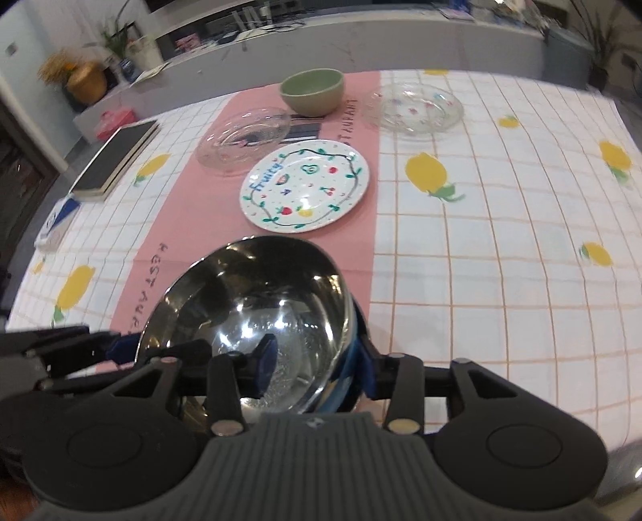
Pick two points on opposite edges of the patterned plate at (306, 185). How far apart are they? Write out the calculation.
Physical span ≈ 14.8 cm
Opposite edges: (240, 201), (369, 170)
Span in pixels = √((369 - 240)² + (201 - 170)²) = 133 px
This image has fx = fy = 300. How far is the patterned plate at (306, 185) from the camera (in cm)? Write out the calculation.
Depth = focal length × physical span / span in pixels = 300 × 14.8 / 133 = 33.4 cm
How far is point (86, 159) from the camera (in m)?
1.698
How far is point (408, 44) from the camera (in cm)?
108.4
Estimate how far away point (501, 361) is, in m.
0.200
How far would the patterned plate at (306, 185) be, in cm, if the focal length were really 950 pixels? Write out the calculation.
Depth = focal length × physical span / span in pixels = 950 × 14.8 / 133 = 105.7 cm
